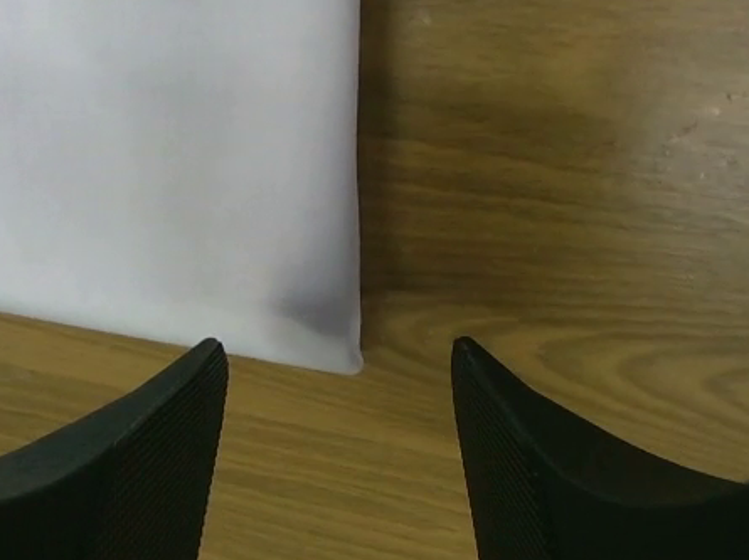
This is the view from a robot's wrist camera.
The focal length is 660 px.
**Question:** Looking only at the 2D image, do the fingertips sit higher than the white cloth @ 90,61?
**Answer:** No

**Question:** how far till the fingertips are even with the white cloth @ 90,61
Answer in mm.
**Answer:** 52

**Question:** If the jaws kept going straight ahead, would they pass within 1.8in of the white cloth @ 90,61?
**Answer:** No

